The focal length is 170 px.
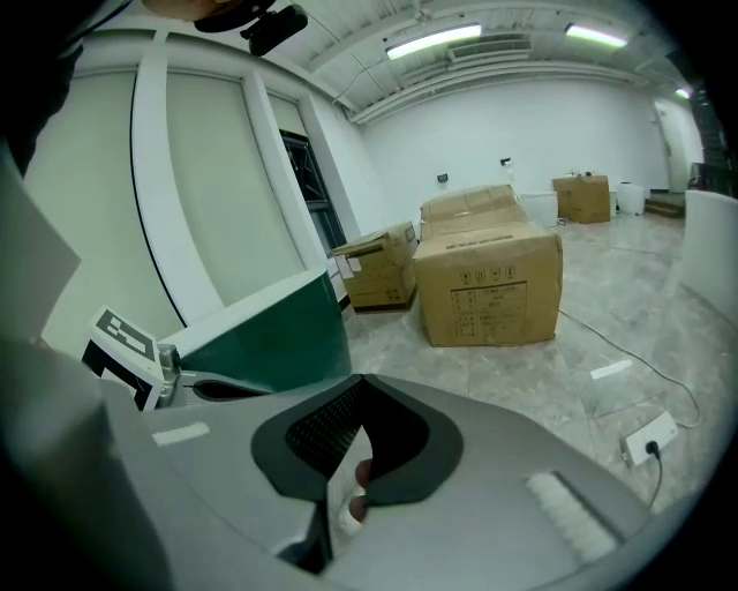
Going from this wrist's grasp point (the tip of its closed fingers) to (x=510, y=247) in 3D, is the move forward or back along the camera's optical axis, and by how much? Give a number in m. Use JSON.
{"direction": "forward", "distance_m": 0.365}

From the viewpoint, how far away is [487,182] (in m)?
2.248

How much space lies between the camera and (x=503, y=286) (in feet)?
1.740

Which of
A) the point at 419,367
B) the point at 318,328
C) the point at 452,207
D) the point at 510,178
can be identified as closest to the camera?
the point at 318,328

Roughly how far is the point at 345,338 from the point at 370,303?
0.583 m

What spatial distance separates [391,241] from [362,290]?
1.419 feet

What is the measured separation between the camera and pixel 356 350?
101.4cm

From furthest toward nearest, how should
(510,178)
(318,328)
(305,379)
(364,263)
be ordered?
(510,178), (364,263), (318,328), (305,379)

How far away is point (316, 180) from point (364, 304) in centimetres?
170.2

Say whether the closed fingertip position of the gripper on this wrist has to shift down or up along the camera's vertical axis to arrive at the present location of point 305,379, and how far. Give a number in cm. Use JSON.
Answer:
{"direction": "down", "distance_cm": 19.8}

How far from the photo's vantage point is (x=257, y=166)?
1127mm

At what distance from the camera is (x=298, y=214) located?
129.6 cm

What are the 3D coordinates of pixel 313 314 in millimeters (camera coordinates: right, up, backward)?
(-169, -59, -554)

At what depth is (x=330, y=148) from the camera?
1.732 m

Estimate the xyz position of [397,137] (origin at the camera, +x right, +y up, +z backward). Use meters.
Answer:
(0.563, 2.776, -2.429)

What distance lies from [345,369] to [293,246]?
1.141 metres

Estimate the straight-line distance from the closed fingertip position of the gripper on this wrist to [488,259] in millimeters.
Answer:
621

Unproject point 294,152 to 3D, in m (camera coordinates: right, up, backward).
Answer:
(-0.833, 1.698, -1.651)

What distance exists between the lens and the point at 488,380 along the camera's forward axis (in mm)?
540

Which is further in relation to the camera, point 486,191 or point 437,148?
point 437,148

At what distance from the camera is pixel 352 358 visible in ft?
3.161

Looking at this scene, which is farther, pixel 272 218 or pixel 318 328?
pixel 272 218

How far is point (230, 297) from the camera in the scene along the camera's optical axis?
3.090 ft

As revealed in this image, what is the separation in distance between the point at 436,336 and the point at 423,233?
1.776 ft

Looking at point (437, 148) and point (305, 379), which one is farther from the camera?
point (437, 148)

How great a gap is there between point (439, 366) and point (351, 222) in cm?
188.2

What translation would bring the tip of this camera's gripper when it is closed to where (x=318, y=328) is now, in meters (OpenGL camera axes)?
(-0.150, -0.055, -0.471)
